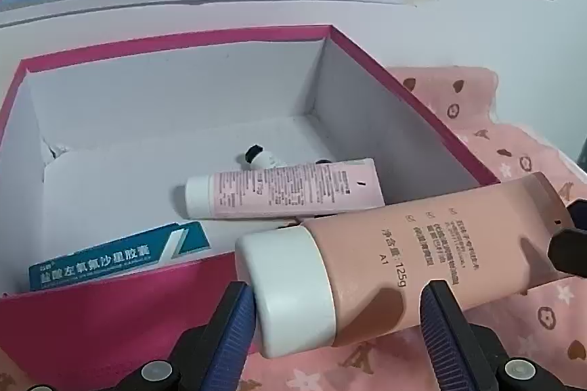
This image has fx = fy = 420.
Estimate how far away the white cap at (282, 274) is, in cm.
13.3
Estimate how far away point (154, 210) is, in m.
0.306
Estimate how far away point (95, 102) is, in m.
0.314
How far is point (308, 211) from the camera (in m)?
0.299
